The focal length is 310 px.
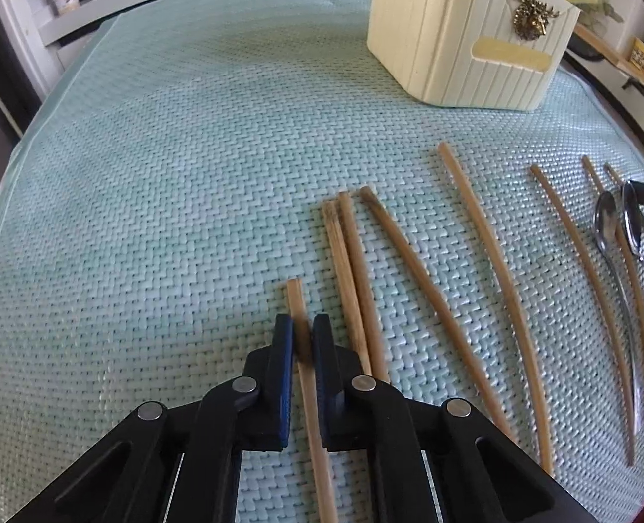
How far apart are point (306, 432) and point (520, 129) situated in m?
0.269

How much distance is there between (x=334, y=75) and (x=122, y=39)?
33.8cm

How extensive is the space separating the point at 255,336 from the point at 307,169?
0.318ft

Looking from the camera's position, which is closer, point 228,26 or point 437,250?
point 437,250

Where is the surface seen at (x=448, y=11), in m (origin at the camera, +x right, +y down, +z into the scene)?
(0.085, -0.157, 0.135)

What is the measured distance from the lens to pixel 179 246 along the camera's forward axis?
14.4 centimetres

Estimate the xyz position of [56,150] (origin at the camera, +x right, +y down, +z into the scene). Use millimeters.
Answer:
(-226, -93, 176)

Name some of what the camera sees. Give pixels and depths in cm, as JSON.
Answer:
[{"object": "cream ribbed utensil holder", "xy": [460, 41], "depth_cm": 15.3}, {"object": "pale green woven mat", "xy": [183, 156], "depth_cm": 17.3}]

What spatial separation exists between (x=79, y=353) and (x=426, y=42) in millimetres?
285

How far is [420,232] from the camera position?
15.4 centimetres

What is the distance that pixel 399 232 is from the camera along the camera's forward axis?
148mm

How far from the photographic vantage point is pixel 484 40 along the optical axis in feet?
0.493

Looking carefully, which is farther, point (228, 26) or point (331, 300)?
point (228, 26)

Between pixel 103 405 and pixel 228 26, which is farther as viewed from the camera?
pixel 228 26

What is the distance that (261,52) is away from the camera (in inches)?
9.32

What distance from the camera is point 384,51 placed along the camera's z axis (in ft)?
0.715

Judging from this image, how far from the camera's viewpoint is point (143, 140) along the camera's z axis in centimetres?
17.9

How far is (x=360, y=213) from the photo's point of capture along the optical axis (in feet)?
0.517
